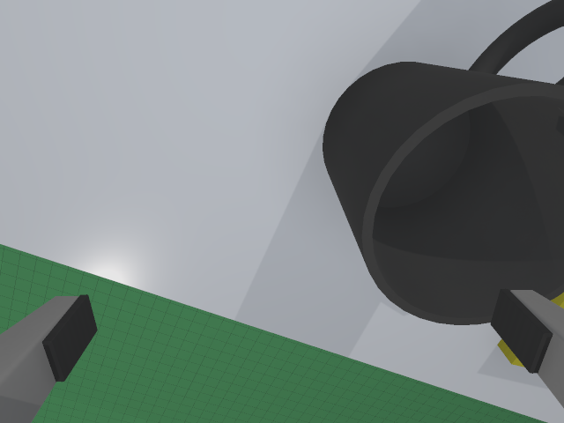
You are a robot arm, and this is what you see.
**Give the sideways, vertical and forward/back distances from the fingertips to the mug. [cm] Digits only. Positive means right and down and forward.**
[8.6, 0.0, 9.7]

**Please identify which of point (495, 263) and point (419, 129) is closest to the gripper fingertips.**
point (419, 129)

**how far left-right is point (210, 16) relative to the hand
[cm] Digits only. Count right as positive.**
-3.2

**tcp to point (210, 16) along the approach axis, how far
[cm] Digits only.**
10.4

